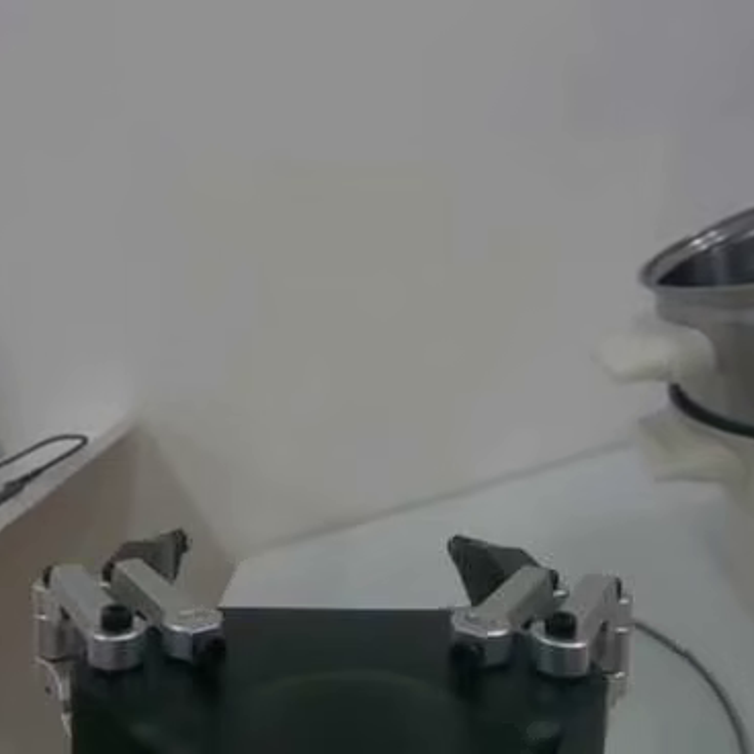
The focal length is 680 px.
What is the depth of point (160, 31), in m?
0.68
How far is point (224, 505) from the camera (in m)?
0.78
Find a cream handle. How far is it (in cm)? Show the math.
Pixel: (685, 453)
Edge pixels: (667, 481), (701, 432)
Apparent size = sqrt((701 - 667)^2 + (481 - 432)^2) = 60 px
Actual size: about 3.2 cm
Depth = focal length * actual size / apparent size = 680 * 3.2 / 60 = 36.3 cm
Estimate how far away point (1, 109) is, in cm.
73.4
